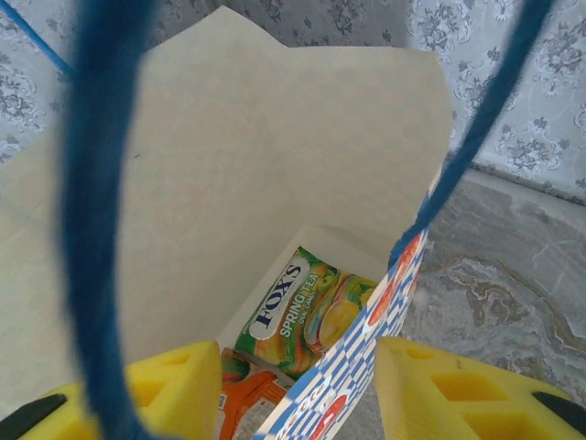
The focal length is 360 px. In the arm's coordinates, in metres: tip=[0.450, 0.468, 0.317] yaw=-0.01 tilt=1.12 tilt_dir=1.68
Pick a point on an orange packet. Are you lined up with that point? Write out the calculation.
Orange packet: at (240, 402)
Going straight down, the gripper lands: below the image
Gap right in the image ≈ -0.108 m
Gap up in the image ≈ 0.038 m
Image right, in the arm's axes = (cos(yaw), sin(yaw)) = (cos(-0.01), sin(-0.01)) = (1.000, -0.010)
Image up, in the arm's axes = (-sin(yaw), cos(yaw)) = (0.010, 1.000)
Move = gap right · image right + gap up · image up = -0.108 · (1.000, -0.010) + 0.038 · (0.010, 1.000) = (-0.108, 0.039) m
Goal = tip + move = (0.450, 0.468) + (-0.108, 0.039) = (0.342, 0.507) m
Distance to move = √((-0.108)² + 0.039²) = 0.115 m
Lined up (within 0.02 m)? 0.115 ≥ 0.02, so no
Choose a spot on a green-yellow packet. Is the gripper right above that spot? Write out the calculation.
Green-yellow packet: at (307, 311)
Going straight down, the gripper lands: below the image
Gap right in the image ≈ -0.048 m
Gap up in the image ≈ 0.122 m
Image right, in the arm's axes = (cos(yaw), sin(yaw)) = (cos(-0.01), sin(-0.01)) = (1.000, -0.010)
Image up, in the arm's axes = (-sin(yaw), cos(yaw)) = (0.010, 1.000)
Move = gap right · image right + gap up · image up = -0.048 · (1.000, -0.010) + 0.122 · (0.010, 1.000) = (-0.047, 0.122) m
Goal = tip + move = (0.450, 0.468) + (-0.047, 0.122) = (0.403, 0.590) m
Distance to move = √((-0.047)² + 0.122²) = 0.131 m
Lined up (within 0.02 m)? 0.131 ≥ 0.02, so no
